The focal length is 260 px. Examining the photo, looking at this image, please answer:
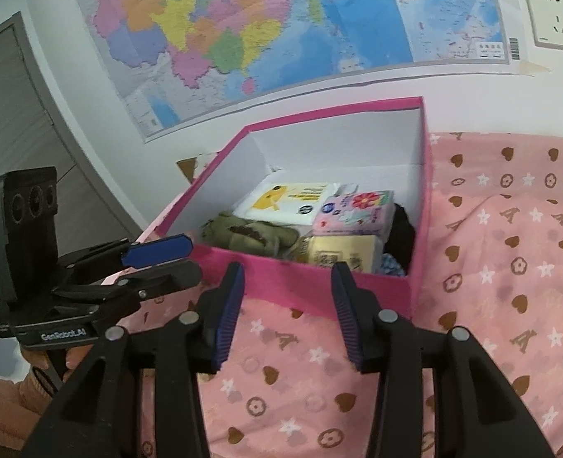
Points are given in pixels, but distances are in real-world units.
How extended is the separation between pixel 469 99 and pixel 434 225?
0.565 ft

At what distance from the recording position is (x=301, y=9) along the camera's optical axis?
0.786 feet

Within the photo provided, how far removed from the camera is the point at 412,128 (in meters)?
0.275

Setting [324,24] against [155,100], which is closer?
[324,24]

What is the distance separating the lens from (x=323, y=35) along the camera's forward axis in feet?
0.851

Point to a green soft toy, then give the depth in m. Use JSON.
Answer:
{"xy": [247, 233], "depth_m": 0.285}

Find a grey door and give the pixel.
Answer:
[7,131]

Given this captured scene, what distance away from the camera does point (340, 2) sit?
0.212 meters

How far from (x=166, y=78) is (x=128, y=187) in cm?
88.7

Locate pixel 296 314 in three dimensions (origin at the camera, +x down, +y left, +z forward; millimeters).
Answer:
(91, -15, 260)

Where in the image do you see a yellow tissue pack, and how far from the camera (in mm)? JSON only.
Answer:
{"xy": [338, 253], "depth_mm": 202}

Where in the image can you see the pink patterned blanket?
[525, 276]

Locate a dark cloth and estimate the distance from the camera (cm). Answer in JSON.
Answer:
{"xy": [400, 235], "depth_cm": 23.0}

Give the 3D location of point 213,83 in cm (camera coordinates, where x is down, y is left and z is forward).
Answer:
(-26.7, 12.8, 40.7)

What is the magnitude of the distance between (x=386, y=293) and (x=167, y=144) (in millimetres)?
695

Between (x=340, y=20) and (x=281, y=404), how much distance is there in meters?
0.426

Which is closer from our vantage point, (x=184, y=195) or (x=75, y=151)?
(x=184, y=195)

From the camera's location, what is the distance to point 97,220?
3.812ft

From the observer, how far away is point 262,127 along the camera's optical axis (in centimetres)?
38.7

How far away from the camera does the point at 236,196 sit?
15.83 inches

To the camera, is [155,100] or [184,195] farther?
[155,100]

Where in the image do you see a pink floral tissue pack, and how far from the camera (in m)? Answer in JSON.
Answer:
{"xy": [355, 212], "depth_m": 0.224}

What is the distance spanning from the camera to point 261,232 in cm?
28.0
